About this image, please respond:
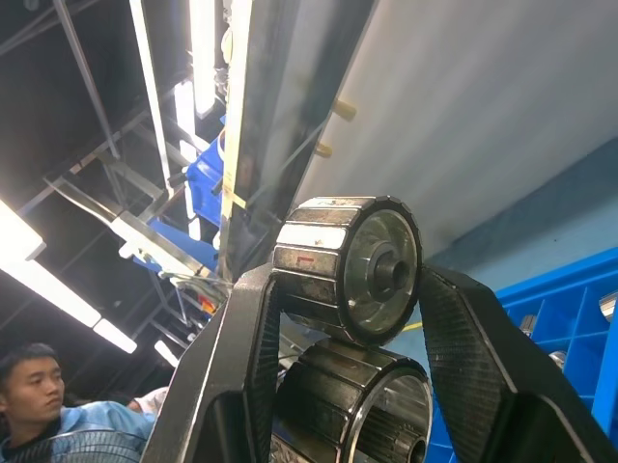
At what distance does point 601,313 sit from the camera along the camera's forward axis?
0.329m

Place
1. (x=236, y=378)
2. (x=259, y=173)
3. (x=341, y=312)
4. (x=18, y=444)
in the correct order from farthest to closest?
(x=18, y=444) > (x=259, y=173) > (x=341, y=312) > (x=236, y=378)

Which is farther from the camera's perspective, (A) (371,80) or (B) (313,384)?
(A) (371,80)

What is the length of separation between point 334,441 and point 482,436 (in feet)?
0.093

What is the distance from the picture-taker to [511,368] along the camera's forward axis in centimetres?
6.0

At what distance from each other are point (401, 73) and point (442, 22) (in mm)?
116

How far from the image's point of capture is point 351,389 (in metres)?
0.082

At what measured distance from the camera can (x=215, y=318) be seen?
2.89 inches

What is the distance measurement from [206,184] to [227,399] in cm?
73.6

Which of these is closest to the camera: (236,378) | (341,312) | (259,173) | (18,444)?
(236,378)

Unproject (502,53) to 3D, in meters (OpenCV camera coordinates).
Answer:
(0.292, -0.270, 0.569)

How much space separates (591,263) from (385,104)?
52.6 cm

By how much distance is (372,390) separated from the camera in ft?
0.269

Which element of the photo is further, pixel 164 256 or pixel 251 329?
pixel 164 256

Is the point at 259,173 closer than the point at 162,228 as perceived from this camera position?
Yes

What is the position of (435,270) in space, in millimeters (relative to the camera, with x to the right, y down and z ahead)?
(30, 9, 91)

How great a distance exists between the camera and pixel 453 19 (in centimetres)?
57.2

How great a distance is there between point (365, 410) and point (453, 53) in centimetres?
65.7

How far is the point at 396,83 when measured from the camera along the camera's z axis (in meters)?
0.708

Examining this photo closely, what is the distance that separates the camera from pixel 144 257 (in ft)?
3.650

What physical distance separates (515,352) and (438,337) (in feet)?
0.075

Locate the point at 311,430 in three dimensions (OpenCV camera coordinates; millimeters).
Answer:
(1, 42, 81)

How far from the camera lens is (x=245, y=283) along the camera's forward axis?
87 millimetres
